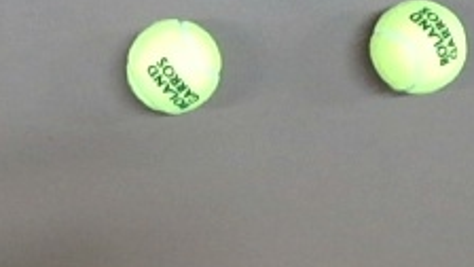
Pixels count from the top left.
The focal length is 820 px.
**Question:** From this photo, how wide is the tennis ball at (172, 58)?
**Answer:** 6.6 centimetres

